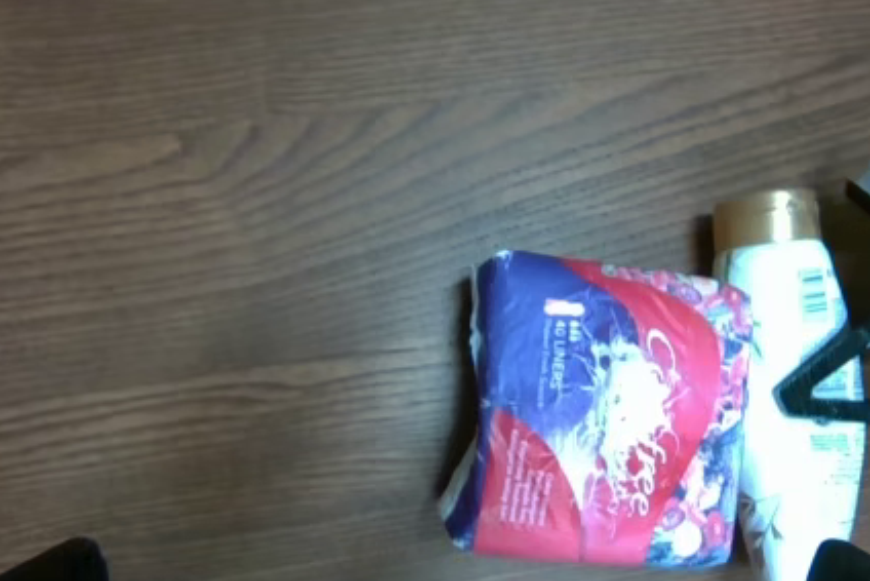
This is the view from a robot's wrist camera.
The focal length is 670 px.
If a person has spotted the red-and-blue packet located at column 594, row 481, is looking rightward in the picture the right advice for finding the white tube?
yes

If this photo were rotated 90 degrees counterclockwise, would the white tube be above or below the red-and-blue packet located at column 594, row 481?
above

